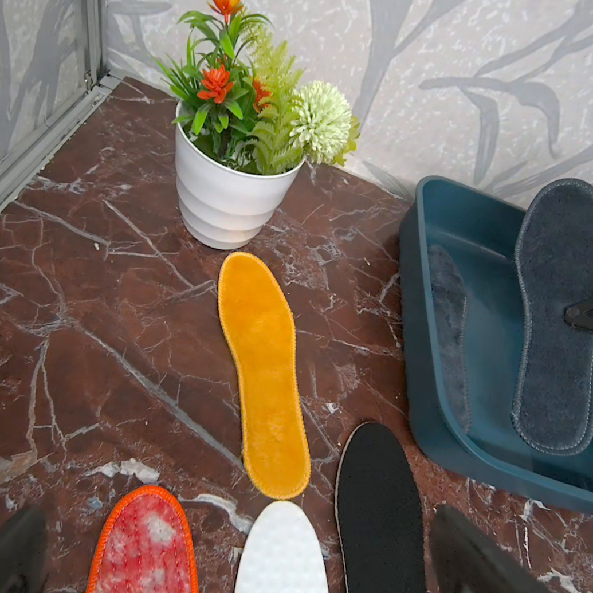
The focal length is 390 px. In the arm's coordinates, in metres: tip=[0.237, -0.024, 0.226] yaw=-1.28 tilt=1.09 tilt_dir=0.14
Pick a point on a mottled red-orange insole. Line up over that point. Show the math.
Mottled red-orange insole: pixel (142, 588)
Going straight down, the gripper lands at: (154, 569)
Offset right in the image ≈ -0.006 m
Offset up in the image ≈ -0.010 m
Image right, in the arm's axes = (cos(yaw), sin(yaw)) = (cos(-1.28), sin(-1.28)) = (0.287, -0.958)
Image up, in the arm's axes = (-sin(yaw), cos(yaw)) = (0.958, 0.287)
Move = offset right × image right + offset up × image up = -0.006 × (0.287, -0.958) + (-0.010) × (0.958, 0.287) = (-0.011, 0.003) m
Target = tip + move = (0.237, -0.024) + (-0.011, 0.003) = (0.226, -0.021) m
Distance to move = √((-0.011)² + 0.003²) = 0.011 m
Lined up already (within 0.02 m)? 0.011 < 0.02, so yes
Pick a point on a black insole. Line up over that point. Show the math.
Black insole: pixel (379, 511)
Going straight down, the gripper lands at: (154, 569)
Offset right in the image ≈ 0.182 m
Offset up in the image ≈ 0.039 m
Image right, in the arm's axes = (cos(yaw), sin(yaw)) = (cos(-1.28), sin(-1.28)) = (0.287, -0.958)
Image up, in the arm's axes = (-sin(yaw), cos(yaw)) = (0.958, 0.287)
Move = offset right × image right + offset up × image up = 0.182 × (0.287, -0.958) + 0.039 × (0.958, 0.287) = (0.090, -0.163) m
Target = tip + move = (0.237, -0.024) + (0.090, -0.163) = (0.327, -0.187) m
Distance to move = √(0.090² + (-0.163)²) = 0.186 m
Lined up already (within 0.02 m)? 0.186 ≥ 0.02, so no
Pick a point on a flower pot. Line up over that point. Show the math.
Flower pot: pixel (230, 201)
Going straight down, the gripper lands at: (154, 569)
Offset right in the image ≈ 0.028 m
Offset up in the image ≈ 0.269 m
Image right, in the arm's axes = (cos(yaw), sin(yaw)) = (cos(-1.28), sin(-1.28)) = (0.287, -0.958)
Image up, in the arm's axes = (-sin(yaw), cos(yaw)) = (0.958, 0.287)
Move = offset right × image right + offset up × image up = 0.028 × (0.287, -0.958) + 0.269 × (0.958, 0.287) = (0.266, 0.050) m
Target = tip + move = (0.237, -0.024) + (0.266, 0.050) = (0.503, 0.026) m
Distance to move = √(0.266² + 0.050²) = 0.271 m
Lined up already (within 0.02 m)? 0.271 ≥ 0.02, so no
